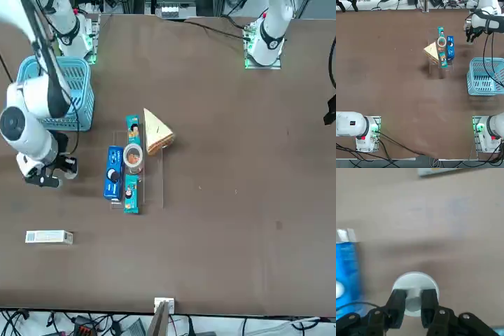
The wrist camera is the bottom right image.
Q: Report the depth value at the metal lid at (415, 289). Round it.
A: 15 centimetres
Q: Report the depth value at the brown tabletop at (467, 238). Round it.
A: 30 centimetres
Q: Report the depth value at the point at (487, 184). Round it.
A: 28 centimetres
